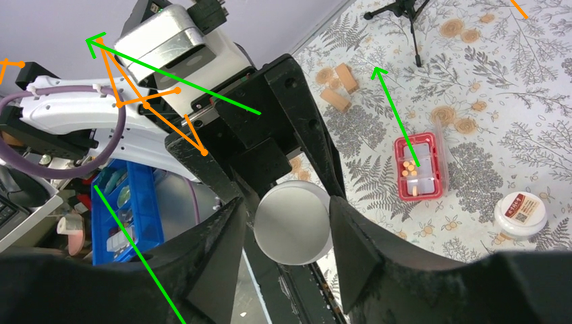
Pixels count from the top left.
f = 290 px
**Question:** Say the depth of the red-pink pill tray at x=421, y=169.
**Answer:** The camera is separated from the red-pink pill tray at x=421, y=169 by 19.3 inches.

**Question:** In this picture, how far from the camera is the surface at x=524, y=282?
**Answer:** From the lens, the surface at x=524, y=282 is about 1.2 inches away.

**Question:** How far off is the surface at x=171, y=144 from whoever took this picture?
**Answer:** The surface at x=171, y=144 is at a depth of 7.1 inches.

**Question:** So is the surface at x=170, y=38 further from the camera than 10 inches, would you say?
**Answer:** no

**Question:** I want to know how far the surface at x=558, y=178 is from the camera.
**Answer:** The depth of the surface at x=558, y=178 is 15.6 inches.

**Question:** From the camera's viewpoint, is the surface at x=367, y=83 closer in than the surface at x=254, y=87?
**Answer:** no

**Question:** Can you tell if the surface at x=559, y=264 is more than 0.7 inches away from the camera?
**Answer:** yes

